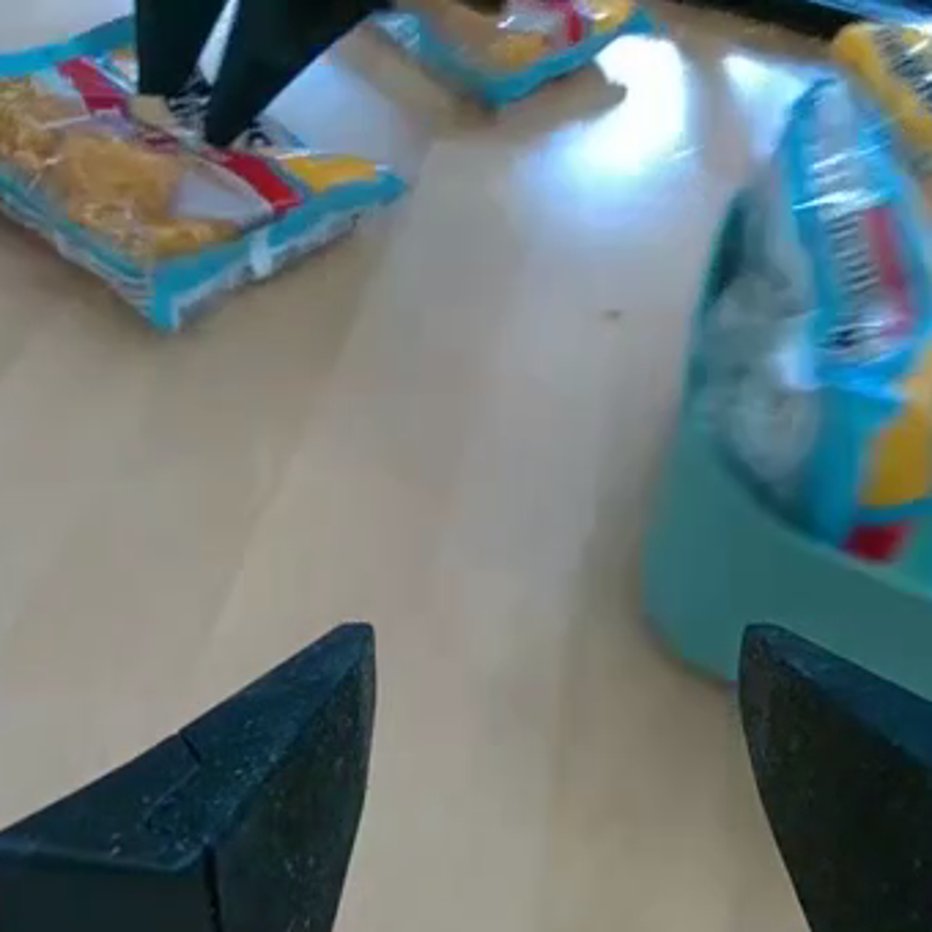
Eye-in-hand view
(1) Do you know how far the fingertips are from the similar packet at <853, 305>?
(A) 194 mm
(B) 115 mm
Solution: B
